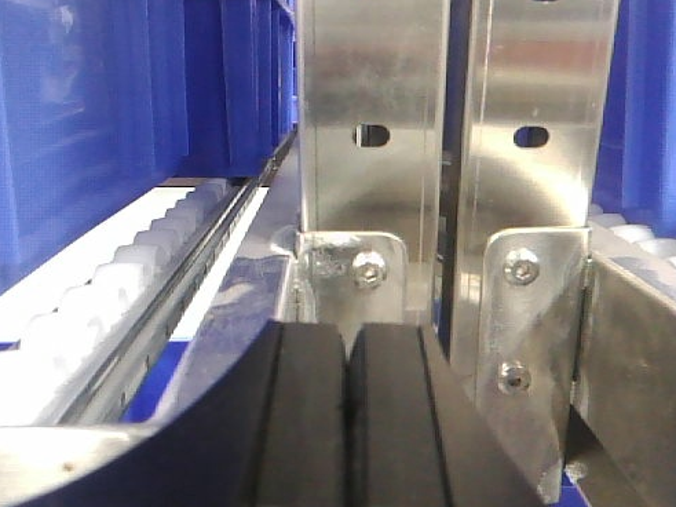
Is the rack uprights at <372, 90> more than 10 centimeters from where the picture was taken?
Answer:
Yep.
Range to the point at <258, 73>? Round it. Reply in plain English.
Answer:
Roughly 61 centimeters.
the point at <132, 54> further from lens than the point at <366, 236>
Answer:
Yep.
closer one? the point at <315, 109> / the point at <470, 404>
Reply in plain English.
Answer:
That would be the point at <470, 404>.
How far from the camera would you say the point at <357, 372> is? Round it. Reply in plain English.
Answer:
Around 9 centimeters.
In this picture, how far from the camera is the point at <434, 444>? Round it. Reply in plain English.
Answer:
Its depth is about 8 centimeters.
